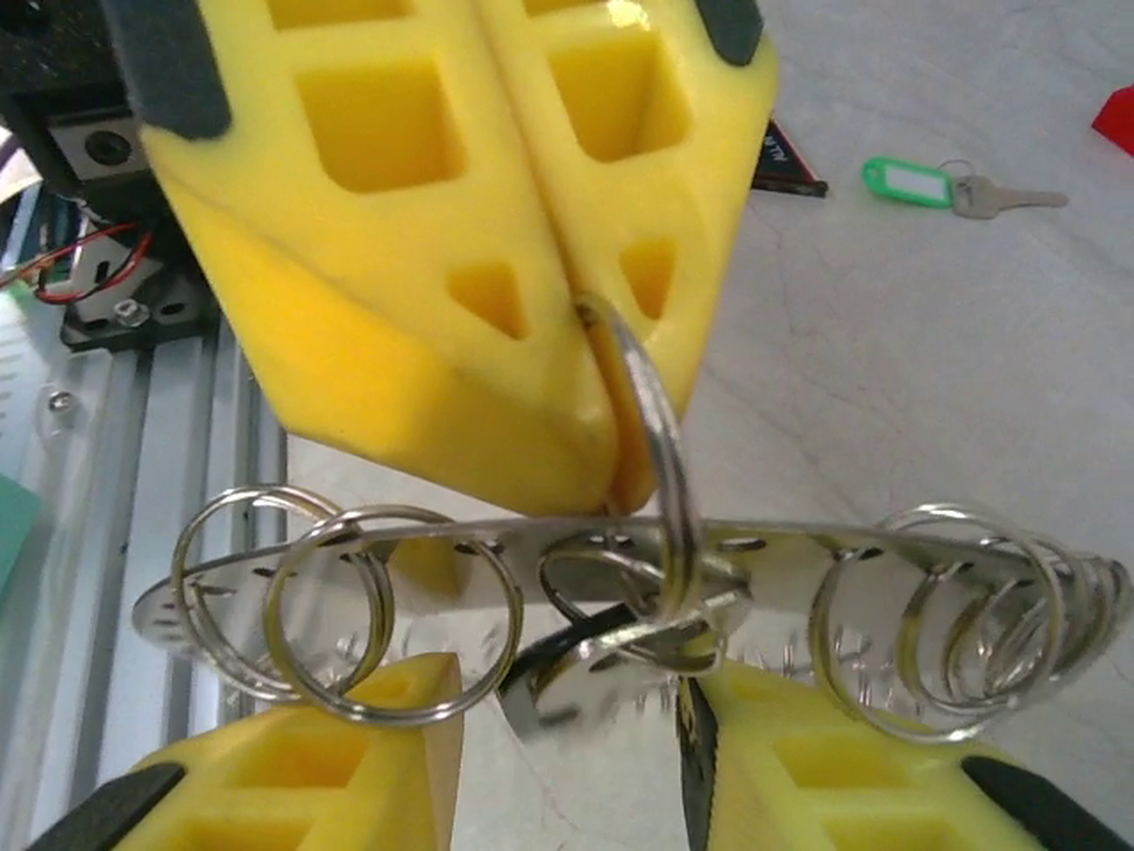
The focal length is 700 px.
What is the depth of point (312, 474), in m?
0.275
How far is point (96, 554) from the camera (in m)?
0.263
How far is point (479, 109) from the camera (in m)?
0.054
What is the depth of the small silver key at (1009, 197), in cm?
32.8
